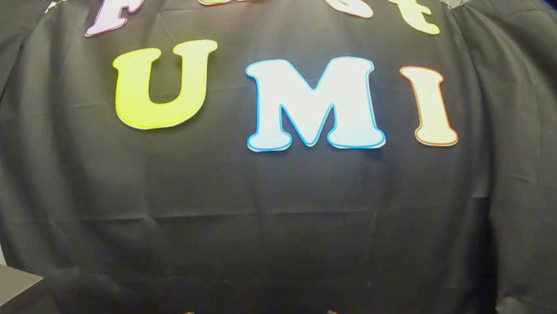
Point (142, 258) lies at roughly 60.9 cm from the camera.
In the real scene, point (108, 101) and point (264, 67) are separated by 46.0 cm, point to point.
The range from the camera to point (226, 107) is 67.6 cm.
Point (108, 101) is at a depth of 65.4 cm.
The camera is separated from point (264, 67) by 68.4 cm.
